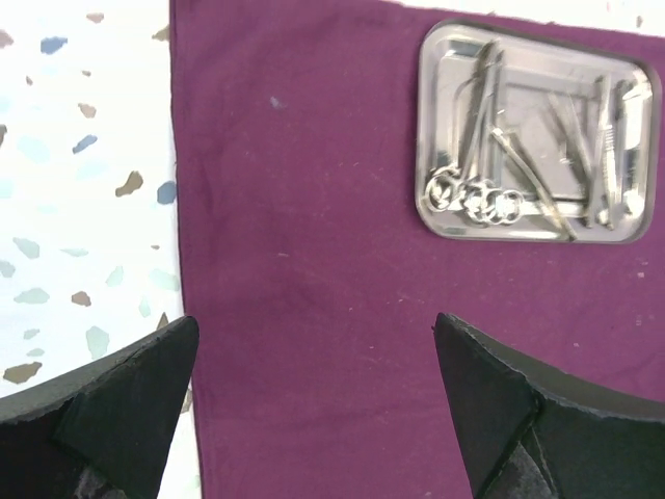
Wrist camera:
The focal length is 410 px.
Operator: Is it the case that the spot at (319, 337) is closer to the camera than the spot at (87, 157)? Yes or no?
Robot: No
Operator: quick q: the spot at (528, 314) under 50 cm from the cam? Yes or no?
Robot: Yes
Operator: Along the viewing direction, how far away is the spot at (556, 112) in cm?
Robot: 34.6 cm
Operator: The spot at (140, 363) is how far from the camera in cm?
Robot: 10.3 cm
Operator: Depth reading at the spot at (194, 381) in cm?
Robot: 26.2 cm
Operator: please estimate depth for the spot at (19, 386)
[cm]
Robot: 23.4 cm
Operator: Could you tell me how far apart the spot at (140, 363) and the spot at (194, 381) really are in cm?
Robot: 17.4 cm
